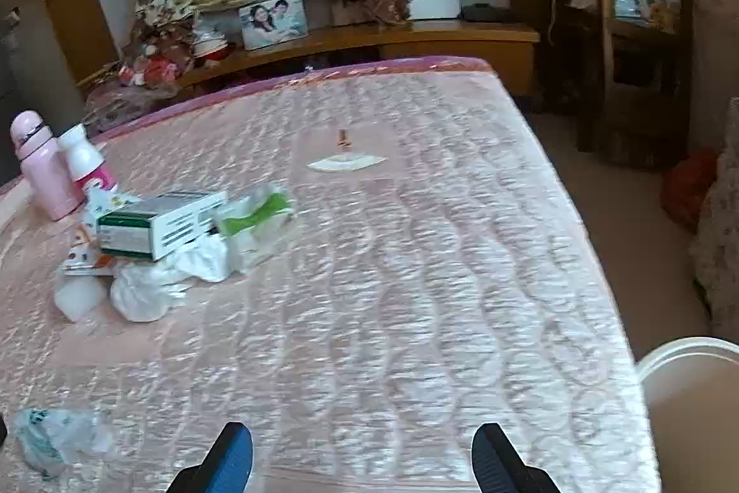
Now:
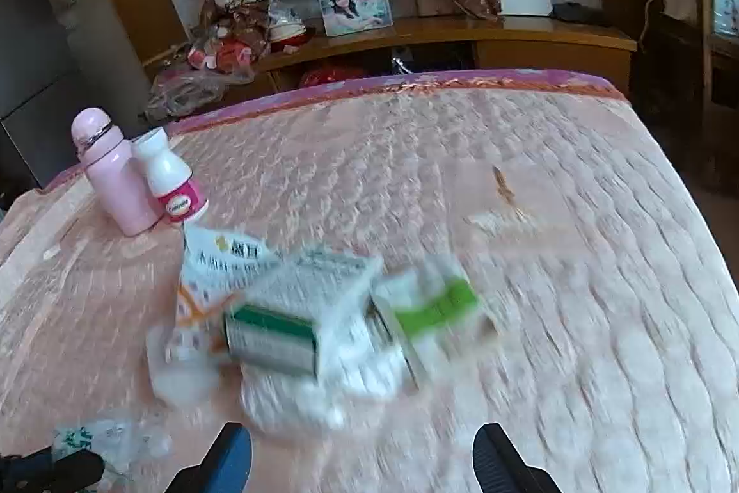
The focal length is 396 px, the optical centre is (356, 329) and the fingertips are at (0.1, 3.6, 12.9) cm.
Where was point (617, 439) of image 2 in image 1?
[402, 290]
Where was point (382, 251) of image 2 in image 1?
[231, 190]
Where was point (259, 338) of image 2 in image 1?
[117, 235]
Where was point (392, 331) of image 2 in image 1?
[222, 234]
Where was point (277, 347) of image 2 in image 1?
[127, 239]
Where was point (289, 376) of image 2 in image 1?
[140, 264]
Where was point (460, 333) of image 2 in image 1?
[269, 226]
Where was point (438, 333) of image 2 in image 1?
[253, 228]
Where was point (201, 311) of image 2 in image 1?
[91, 240]
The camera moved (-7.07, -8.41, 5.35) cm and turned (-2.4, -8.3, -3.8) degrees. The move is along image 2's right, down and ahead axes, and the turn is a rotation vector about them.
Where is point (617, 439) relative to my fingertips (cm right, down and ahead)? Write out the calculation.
In image 1: (402, 290)
Lens distortion: too large to triangulate
Depth ≈ 16.2 cm
Right of the camera ≈ 13.1 cm
Down from the camera ≈ 5.5 cm
From the fingertips = (right, down, depth) − fingertips = (13.1, 5.5, 16.2) − (0.1, 3.6, 12.9) = (13.0, 1.9, 3.3) cm
Is that point where the fingertips would close? no
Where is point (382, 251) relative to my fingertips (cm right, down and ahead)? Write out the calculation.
In image 1: (231, 190)
Lens distortion: too large to triangulate
Depth ≈ 28.6 cm
Right of the camera = (x − centre x) × depth ÷ focal length = (382 − 356) × 28.6 ÷ 396 = 1.9 cm
Down from the camera = (y − centre y) × depth ÷ focal length = (251 − 329) × 28.6 ÷ 396 = -5.6 cm
From the fingertips = (right, down, depth) − fingertips = (1.9, -5.6, 28.6) − (0.1, 3.6, 12.9) = (1.8, -9.2, 15.7) cm
Is that point where the fingertips would close? no
